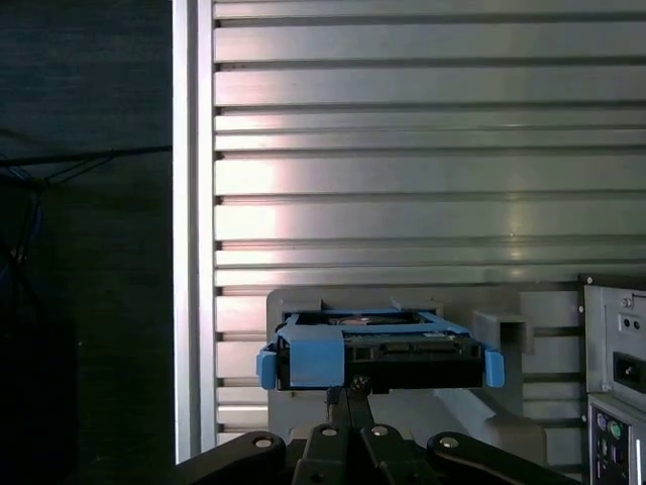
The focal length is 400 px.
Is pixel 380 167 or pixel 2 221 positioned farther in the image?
pixel 2 221

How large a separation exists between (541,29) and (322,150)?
0.728 feet

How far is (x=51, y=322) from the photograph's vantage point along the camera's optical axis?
1.176 metres

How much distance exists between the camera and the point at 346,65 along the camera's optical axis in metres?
0.352

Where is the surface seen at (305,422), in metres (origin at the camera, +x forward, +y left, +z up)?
(0.335, 0.015, -0.148)

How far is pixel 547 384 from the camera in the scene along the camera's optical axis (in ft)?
1.134

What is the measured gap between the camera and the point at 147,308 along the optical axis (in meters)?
1.175

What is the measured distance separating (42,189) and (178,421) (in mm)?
1036

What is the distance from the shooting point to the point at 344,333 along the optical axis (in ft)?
0.742

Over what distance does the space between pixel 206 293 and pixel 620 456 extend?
35.1 centimetres

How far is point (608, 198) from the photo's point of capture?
0.349 metres

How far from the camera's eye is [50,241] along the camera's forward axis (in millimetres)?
1187

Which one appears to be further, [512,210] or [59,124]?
[59,124]

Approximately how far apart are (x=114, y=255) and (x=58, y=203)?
23.5 centimetres

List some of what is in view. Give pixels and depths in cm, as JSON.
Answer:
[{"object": "grey holder", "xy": [501, 329], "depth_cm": 32.9}]

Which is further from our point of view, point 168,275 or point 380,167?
point 168,275

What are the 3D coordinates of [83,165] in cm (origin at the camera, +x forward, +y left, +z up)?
(116.1, 70.4, 24.0)

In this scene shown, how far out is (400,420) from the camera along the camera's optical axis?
339 mm
